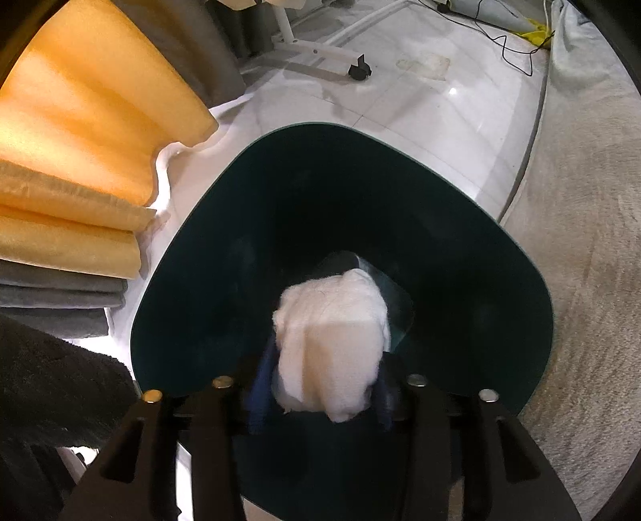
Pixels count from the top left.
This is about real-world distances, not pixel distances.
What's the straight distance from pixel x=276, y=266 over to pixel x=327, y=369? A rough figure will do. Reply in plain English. From pixel x=276, y=266 to pixel x=327, y=369 it is 0.20 m.
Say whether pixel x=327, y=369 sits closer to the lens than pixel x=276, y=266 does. Yep.
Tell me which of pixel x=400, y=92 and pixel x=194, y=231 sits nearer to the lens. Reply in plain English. Between pixel x=400, y=92 and pixel x=194, y=231, the lens is nearest to pixel x=194, y=231.
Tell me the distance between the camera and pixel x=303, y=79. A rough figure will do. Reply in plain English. Pixel x=303, y=79 has a depth from the camera of 0.45 m.
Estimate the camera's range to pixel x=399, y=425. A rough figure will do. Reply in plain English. Along the camera's viewing axis, pixel x=399, y=425 is 0.06 m out.
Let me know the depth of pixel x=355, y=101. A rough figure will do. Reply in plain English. Pixel x=355, y=101 appears at a camera distance of 0.42 m.
